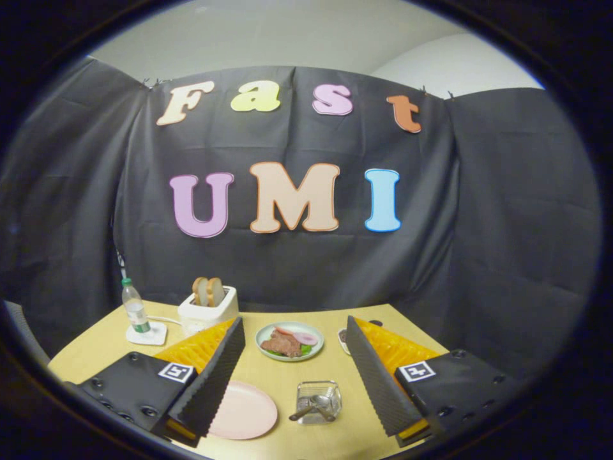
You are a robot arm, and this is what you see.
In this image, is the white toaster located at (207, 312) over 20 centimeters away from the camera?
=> yes
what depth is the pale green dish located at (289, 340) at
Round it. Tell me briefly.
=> Estimated at 48 centimeters.
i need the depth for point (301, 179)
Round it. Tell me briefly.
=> It's 78 centimeters away.
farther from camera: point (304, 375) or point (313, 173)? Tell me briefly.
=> Point (313, 173) is the farther one.
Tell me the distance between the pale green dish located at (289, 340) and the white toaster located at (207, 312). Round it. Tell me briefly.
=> The distance is about 23 centimeters.
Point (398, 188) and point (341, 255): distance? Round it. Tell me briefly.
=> Roughly 40 centimeters.
